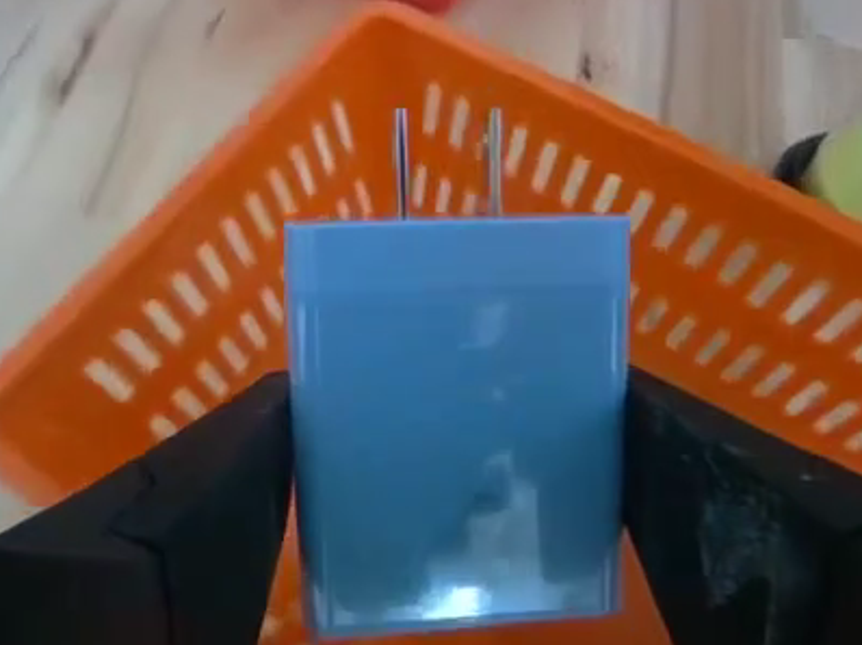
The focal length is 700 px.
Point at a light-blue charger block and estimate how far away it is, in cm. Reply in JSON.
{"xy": [458, 427], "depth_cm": 9.2}
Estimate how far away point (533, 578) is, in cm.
9.3
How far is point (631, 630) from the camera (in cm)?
14.1
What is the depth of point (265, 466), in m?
0.085
